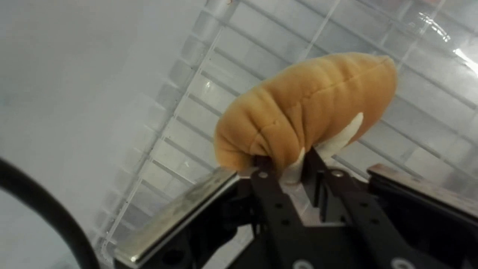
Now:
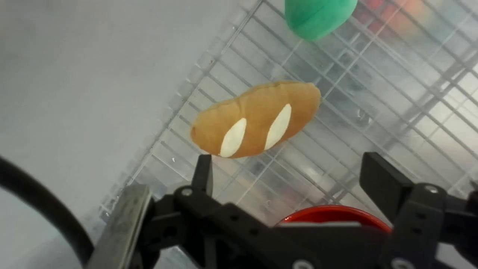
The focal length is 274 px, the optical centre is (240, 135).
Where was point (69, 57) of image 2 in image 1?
[21, 28]
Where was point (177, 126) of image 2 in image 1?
[188, 111]
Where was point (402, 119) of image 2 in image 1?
out of view
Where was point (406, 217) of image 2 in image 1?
on the gripper
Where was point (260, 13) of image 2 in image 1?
out of view
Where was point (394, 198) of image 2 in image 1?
on the gripper
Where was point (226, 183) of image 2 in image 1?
hidden
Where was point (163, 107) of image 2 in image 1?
[163, 84]
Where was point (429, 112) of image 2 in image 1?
out of view
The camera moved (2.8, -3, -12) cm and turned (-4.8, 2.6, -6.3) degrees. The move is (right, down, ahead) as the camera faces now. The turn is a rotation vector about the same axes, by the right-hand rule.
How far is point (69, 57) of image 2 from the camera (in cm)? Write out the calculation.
Same point in image 1: (21, 28)
Lens distortion: small
Without the rotation = (21, 28) rotated by (4.8, -2.6, 6.3) degrees = (6, -31)
Disparity in y = -31 - 57 = -88 px
Pixels from centre = -31 - 135 = -166 px
Depth = (focal length * move down - pixels from centre * move ahead) / disparity = (274 * (-3) - (-166) * (-12)) / (-88) = (-822 - 1992) / (-88) = -2814 / (-88) = 32.0 cm
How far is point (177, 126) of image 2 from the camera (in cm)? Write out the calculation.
Same point in image 1: (188, 111)
Lens distortion: small
Without the rotation = (188, 111) rotated by (4.8, -2.6, 6.3) degrees = (179, 81)
Disparity in y = 81 - 126 = -45 px
Pixels from centre = 81 - 135 = -54 px
Depth = (focal length * move down - pixels from centre * move ahead) / disparity = (274 * (-3) - (-54) * (-12)) / (-45) = (-822 - 648) / (-45) = -1470 / (-45) = 32.7 cm
